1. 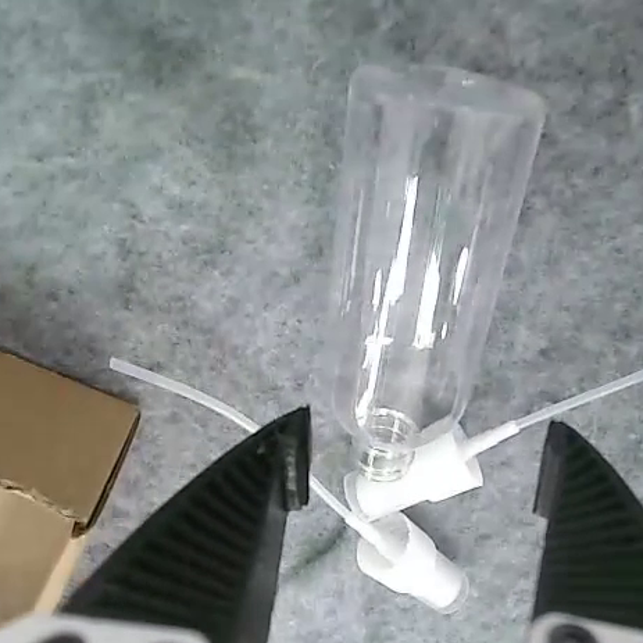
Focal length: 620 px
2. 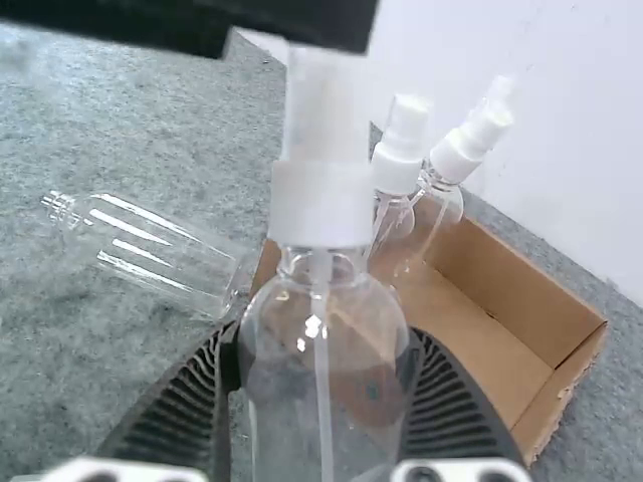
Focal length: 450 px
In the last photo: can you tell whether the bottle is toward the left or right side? Left
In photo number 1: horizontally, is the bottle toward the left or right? Right
